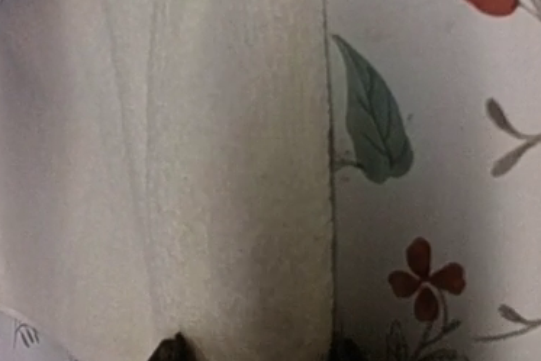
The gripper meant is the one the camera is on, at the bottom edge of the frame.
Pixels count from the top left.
Query: The cream towel at 180,122: how far above or below the gripper axis, as the wrist camera sees it?
[a] down by 41 mm [b] up by 41 mm
Result: [b] up by 41 mm
Query: Test item: indicate whether the cream towel at 180,122 is located left or right of the gripper.
[a] left [b] right
Result: [a] left
Query: Give me the range from the camera to the cream towel at 180,122.
[a] 154 mm [b] 68 mm [c] 231 mm [d] 102 mm
Result: [d] 102 mm
